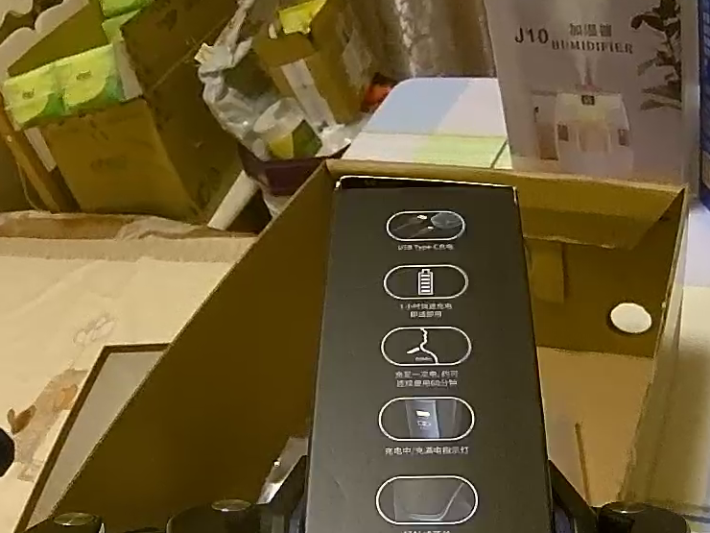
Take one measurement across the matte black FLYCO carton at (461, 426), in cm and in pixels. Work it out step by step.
True size ≈ 3.7 cm
Edges: (313, 426), (543, 426)
Size in pixels = 543 − 313 = 230 px
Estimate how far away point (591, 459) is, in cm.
38.3
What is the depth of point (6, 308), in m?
1.115
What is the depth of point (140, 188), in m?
1.188
